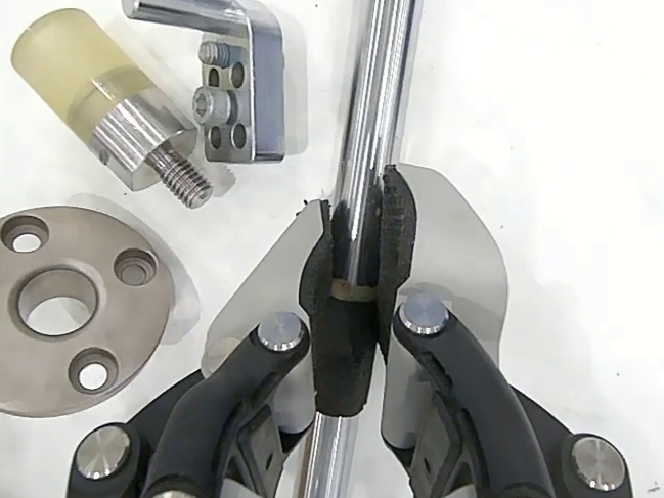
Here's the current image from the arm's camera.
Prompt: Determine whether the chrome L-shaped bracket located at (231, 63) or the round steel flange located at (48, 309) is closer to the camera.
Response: chrome L-shaped bracket

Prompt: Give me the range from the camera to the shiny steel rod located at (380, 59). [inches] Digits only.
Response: 4.4

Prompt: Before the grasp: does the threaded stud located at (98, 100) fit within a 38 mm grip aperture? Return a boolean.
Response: True

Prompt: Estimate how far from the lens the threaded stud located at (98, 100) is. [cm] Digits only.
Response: 12.7

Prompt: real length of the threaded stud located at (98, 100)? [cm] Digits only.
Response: 6.2

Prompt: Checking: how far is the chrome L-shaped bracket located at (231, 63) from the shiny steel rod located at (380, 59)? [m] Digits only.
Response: 0.040

